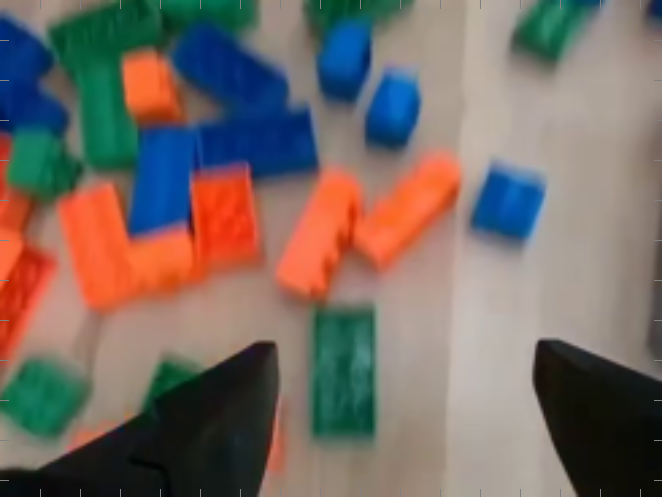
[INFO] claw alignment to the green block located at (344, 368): left 0.02 meters; down 0.08 meters
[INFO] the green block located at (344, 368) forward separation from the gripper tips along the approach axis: 0.12 meters
